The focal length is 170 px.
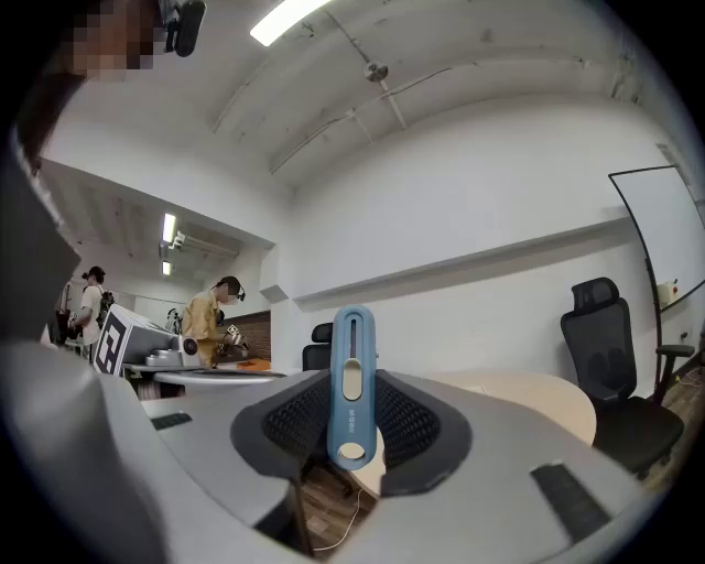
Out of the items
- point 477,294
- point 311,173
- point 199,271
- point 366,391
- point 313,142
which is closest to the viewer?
point 366,391

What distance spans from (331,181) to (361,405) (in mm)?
2094

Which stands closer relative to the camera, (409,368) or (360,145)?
(409,368)

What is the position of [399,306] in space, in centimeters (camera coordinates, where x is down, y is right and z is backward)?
(18.8, 36.0, -122.4)

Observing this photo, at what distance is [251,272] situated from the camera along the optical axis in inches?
101.96

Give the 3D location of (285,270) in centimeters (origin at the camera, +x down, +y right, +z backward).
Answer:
(-12.9, -72.4, -173.6)

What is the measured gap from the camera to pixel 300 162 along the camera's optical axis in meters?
1.75

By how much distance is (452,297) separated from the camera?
102.3cm

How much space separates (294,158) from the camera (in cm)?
168.0

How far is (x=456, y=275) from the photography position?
1029 mm

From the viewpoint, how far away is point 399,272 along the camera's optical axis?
1.15 m

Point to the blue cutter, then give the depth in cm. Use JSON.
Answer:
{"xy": [350, 375], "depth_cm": 9.7}

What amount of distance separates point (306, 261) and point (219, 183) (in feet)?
4.09

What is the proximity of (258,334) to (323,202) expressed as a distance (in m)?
2.21

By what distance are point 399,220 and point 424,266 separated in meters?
0.41

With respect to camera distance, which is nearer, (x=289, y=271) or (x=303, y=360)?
(x=303, y=360)

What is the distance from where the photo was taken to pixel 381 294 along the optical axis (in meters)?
1.33

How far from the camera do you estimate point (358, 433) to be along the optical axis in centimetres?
8.0
